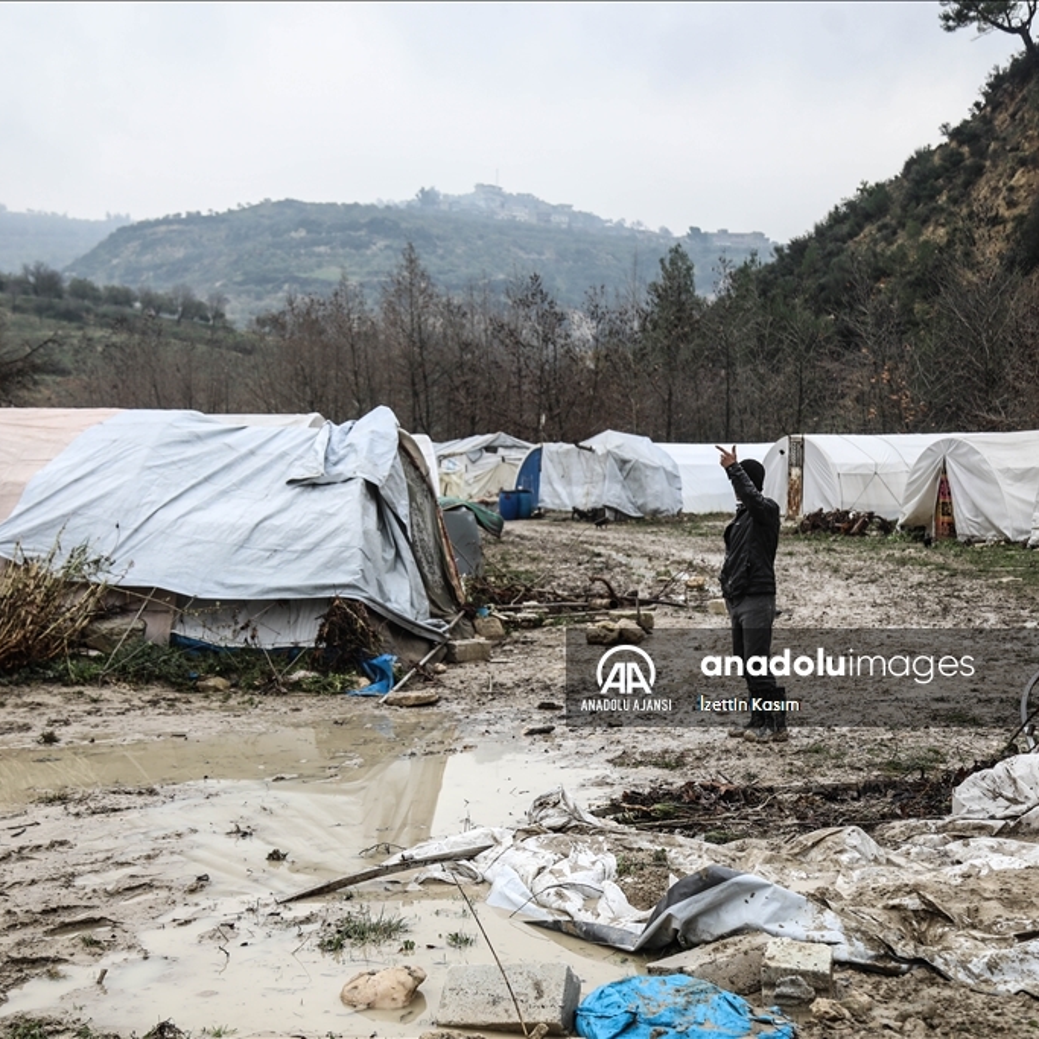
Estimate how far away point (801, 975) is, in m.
4.094
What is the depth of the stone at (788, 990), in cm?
403.9
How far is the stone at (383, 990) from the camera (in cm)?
428.9
